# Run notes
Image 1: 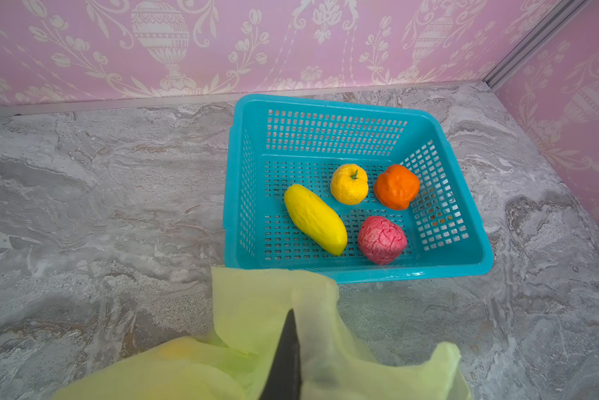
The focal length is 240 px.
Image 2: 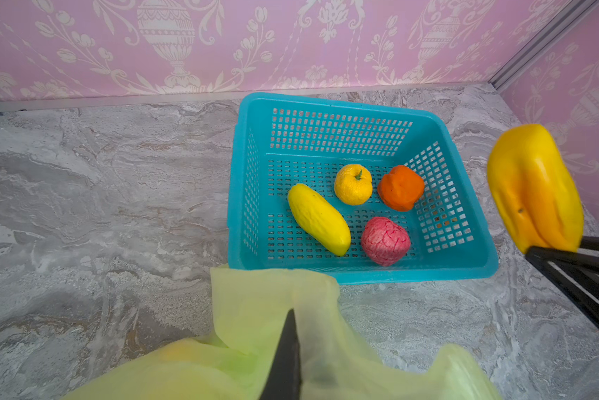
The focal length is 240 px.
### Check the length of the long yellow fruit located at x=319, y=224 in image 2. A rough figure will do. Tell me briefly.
Roughly 0.12 metres.

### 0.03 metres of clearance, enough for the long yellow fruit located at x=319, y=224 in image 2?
no

